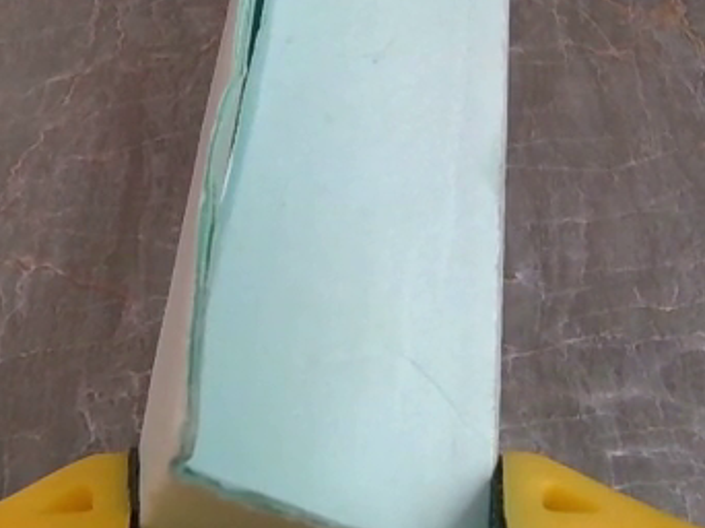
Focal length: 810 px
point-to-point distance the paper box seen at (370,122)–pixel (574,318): 114 millimeters.
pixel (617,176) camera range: 224 millimeters.
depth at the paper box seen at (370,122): 109 millimeters.
